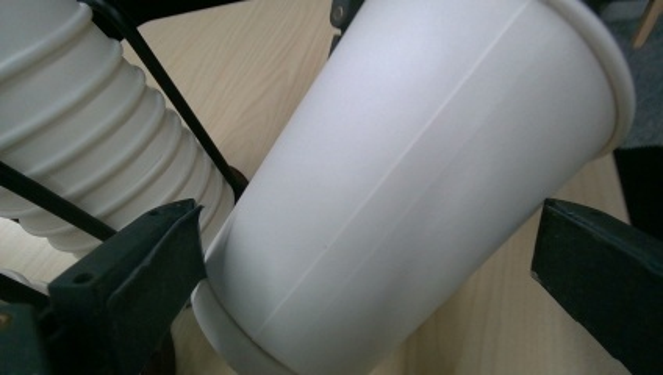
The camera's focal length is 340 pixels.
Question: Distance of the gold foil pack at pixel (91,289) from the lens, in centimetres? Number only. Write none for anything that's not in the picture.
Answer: none

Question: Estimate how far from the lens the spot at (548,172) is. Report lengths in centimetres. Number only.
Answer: 8.0

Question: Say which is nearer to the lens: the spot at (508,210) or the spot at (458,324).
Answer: spot at (508,210)

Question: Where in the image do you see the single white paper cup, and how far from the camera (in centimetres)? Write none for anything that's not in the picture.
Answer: (407,180), 7.6 centimeters

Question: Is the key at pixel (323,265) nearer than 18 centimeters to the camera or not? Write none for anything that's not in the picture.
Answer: none

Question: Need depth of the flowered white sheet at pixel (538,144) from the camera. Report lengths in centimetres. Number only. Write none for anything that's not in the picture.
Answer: none

